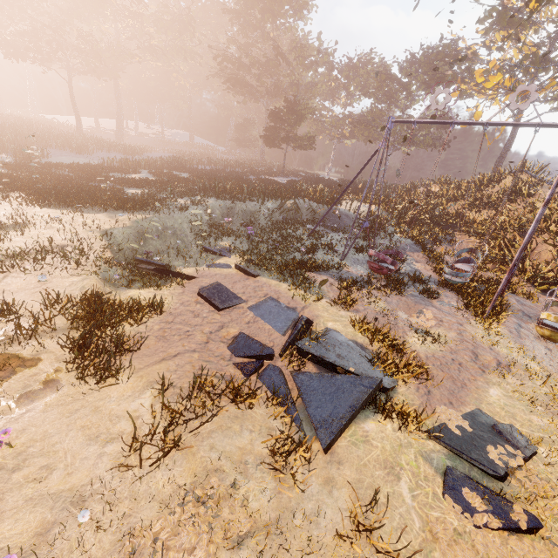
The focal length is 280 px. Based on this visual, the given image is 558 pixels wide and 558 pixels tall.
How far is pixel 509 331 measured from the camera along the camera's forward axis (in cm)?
904

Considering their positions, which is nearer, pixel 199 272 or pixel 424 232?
pixel 199 272

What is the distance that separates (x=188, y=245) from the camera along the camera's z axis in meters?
12.9

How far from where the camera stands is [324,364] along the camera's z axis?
6422mm

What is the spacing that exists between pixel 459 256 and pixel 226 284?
1417 centimetres

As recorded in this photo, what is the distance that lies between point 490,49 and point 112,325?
45418 millimetres

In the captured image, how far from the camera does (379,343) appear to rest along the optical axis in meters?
7.43

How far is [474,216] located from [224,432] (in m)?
23.2

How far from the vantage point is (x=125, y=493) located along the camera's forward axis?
364cm

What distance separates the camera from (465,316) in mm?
9969

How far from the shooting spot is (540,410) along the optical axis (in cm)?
616

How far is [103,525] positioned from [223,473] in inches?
58.1

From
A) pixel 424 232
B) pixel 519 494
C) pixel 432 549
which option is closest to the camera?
pixel 432 549

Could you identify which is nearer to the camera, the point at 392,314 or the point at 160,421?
the point at 160,421

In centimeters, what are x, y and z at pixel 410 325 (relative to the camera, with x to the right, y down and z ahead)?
(425, 151, 903)

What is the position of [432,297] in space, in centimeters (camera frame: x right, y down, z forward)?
(617, 76, 1124)

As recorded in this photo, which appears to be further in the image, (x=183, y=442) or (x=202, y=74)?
(x=202, y=74)

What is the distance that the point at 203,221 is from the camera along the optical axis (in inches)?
618

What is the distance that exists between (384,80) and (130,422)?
49.8m

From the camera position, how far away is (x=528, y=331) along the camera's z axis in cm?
946

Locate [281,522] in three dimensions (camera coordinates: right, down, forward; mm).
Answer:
(28, 3159, 3617)

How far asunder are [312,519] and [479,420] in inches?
164

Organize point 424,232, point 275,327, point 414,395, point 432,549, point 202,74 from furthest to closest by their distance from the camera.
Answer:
point 202,74
point 424,232
point 275,327
point 414,395
point 432,549
